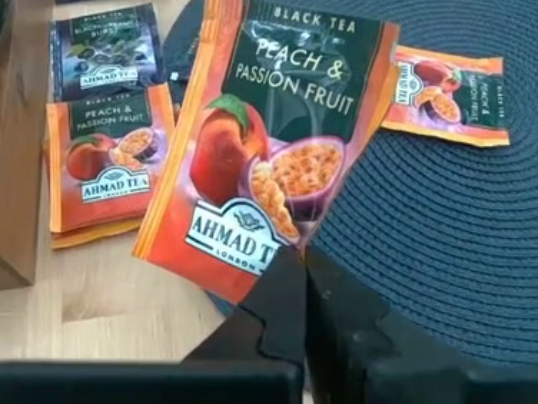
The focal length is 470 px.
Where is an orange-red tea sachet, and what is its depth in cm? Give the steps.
Pixel: (296, 73)
Edges: (228, 298), (310, 10)
Size in pixels = sqrt((310 - 228)^2 + (298 - 10)^2) = 299 px
Physical size: about 7.2 cm
Depth = focal length * physical size / size in pixels = 470 * 7.2 / 299 = 11.3 cm
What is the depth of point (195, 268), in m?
0.12
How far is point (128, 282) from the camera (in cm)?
21.5
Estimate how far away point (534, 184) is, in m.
0.25
